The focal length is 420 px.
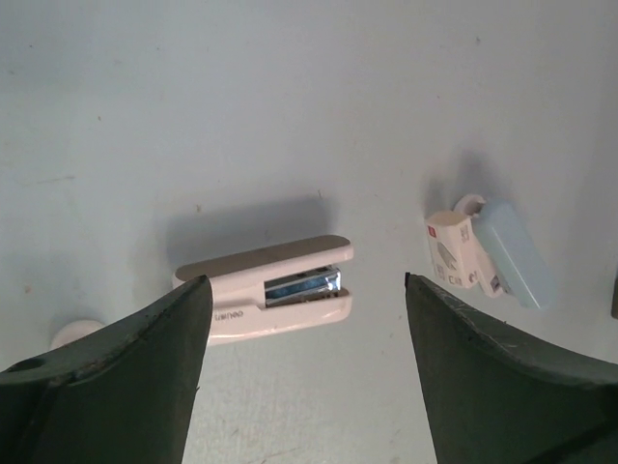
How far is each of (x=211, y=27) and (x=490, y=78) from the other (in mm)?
214

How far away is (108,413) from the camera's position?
0.07 m

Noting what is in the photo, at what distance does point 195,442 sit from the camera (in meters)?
0.25

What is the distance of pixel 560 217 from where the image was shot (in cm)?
40.7

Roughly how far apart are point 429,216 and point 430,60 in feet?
0.35

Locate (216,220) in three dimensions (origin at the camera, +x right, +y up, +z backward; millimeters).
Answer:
(-50, 6, -225)

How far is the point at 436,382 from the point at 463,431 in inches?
0.76

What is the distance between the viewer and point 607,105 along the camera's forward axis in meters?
0.40

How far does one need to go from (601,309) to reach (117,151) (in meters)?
0.56

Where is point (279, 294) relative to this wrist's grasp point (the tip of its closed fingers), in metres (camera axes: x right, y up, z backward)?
(-0.016, -0.016, -0.079)

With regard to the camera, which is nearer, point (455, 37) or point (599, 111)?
point (455, 37)

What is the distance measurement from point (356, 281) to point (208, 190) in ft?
0.40

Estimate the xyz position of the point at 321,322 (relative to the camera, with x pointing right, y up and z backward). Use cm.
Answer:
(0.7, -5.2, -24.0)

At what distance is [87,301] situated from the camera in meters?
0.20

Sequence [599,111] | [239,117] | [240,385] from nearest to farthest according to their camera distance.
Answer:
1. [239,117]
2. [240,385]
3. [599,111]

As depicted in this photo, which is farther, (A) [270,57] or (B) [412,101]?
(B) [412,101]

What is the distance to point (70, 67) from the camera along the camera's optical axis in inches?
6.95

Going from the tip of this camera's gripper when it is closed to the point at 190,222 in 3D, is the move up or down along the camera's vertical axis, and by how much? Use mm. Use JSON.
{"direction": "up", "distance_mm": 23}

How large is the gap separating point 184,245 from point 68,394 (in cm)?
16.1

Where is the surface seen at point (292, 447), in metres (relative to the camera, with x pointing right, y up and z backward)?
(-0.012, -0.152, -0.291)

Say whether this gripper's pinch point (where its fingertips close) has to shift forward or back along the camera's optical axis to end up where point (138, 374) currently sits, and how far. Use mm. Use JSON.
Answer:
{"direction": "back", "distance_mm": 62}

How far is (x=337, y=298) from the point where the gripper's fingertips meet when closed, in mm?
98

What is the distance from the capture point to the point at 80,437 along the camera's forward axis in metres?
0.07

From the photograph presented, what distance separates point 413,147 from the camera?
286 mm

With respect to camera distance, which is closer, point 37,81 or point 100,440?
point 100,440

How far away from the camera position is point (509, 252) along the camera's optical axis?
0.989 feet

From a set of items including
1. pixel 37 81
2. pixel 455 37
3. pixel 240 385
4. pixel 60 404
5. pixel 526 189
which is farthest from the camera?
pixel 526 189
